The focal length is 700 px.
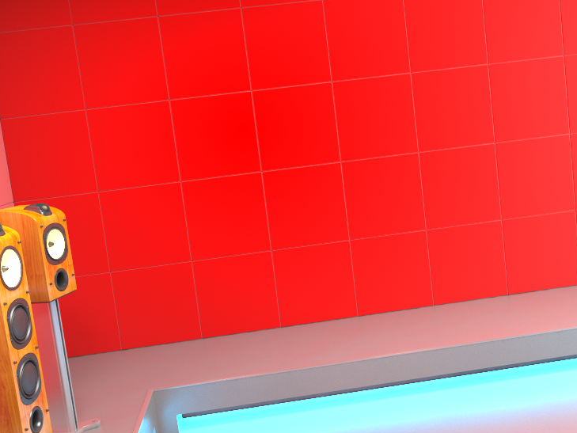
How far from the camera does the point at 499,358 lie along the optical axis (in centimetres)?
377

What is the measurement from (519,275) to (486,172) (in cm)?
72

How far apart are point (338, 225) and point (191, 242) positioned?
926 millimetres

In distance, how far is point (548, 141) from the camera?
445 cm

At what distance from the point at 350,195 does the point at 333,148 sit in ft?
1.03

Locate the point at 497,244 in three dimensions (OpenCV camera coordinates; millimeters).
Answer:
(1356, 180, 4512)

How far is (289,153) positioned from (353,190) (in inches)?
18.3

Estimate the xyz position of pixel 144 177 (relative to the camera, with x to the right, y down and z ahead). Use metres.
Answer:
(-0.88, -0.24, 4.32)

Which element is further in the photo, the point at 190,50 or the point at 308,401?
the point at 190,50

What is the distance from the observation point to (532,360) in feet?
12.4

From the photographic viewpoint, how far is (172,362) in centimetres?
407

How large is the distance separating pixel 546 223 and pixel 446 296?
2.66ft

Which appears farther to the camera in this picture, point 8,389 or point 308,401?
point 308,401

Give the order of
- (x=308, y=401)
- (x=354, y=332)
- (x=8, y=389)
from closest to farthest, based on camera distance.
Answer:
1. (x=8, y=389)
2. (x=308, y=401)
3. (x=354, y=332)

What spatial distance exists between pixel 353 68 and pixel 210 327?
1.85 metres

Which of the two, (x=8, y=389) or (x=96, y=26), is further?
(x=96, y=26)

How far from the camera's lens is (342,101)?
4339 mm

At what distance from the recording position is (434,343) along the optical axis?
3.81 metres

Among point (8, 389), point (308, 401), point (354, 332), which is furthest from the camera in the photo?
point (354, 332)

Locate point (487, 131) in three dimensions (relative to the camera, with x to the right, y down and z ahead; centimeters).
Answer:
(127, -54, 442)

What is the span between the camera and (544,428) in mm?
3213

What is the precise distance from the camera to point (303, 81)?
14.1 ft

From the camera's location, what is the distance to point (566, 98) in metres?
4.42
